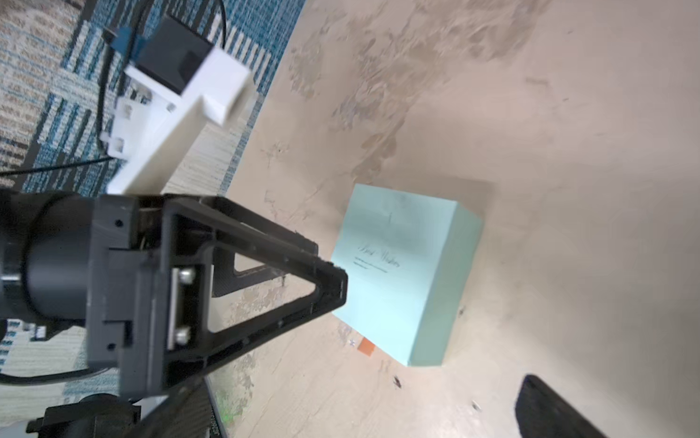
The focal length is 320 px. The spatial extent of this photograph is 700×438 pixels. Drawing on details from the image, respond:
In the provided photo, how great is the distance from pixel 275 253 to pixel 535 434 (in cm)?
10.8

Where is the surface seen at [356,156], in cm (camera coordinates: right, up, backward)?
(0.7, 5.9, -32.2)

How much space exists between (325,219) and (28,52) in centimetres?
46.1

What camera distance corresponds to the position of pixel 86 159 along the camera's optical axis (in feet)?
1.636

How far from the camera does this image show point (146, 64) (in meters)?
0.159

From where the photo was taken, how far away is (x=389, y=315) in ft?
0.646

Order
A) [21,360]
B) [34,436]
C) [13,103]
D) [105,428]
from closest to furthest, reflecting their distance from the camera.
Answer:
[34,436] < [105,428] < [13,103] < [21,360]

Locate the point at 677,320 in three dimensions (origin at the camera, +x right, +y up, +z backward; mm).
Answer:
(140, -40, -131)

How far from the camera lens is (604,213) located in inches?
6.26

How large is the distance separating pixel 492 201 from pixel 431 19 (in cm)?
18.9

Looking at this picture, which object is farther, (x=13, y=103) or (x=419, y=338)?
(x=13, y=103)

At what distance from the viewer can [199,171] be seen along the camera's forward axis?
59.4 cm

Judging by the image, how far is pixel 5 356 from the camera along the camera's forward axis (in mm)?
517

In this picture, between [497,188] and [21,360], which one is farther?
[21,360]

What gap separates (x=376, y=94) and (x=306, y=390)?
27.3 cm

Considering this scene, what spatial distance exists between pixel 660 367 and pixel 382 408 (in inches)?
6.20

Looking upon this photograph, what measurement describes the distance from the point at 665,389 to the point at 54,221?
274mm

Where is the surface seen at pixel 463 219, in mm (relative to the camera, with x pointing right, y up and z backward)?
(69, 0, -191)

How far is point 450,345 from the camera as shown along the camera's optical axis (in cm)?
20.0

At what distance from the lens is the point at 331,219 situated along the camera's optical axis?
32.5 cm

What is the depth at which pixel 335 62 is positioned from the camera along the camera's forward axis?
40.5 cm

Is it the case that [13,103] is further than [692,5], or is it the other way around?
[13,103]

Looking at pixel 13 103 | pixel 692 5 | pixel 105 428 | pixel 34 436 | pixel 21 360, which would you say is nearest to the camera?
pixel 692 5
